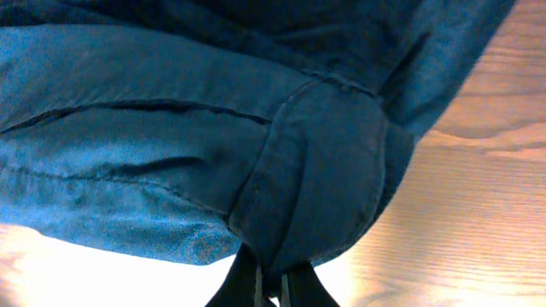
Q1. How far is pixel <467, 230> from where the picture was taken in millimeters? Answer in JSON.
A1. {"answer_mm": 283}

Q2. How far is pixel <379, 75> from where the picture was taken in millimeters? Answer in JSON.
A2. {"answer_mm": 225}

Q3. How far is pixel <385, 251> from where the picture was taken in millimeters? Answer in JSON.
A3. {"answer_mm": 301}

Q4. How far is pixel <378, 88> from where the picture was taken in millimeters? Answer in JSON.
A4. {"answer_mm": 226}

Q5. How far is pixel <514, 254> from where the picture was taken in millimeters? Answer in JSON.
A5. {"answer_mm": 290}

Q6. How far is pixel <431, 115> from where the picture was taken in millimeters? Answer in JSON.
A6. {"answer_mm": 236}

Q7. Roughly how far is pixel <378, 88> from pixel <431, 115> in the actual scene in millimeters? Answer in JSON.
A7. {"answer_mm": 55}

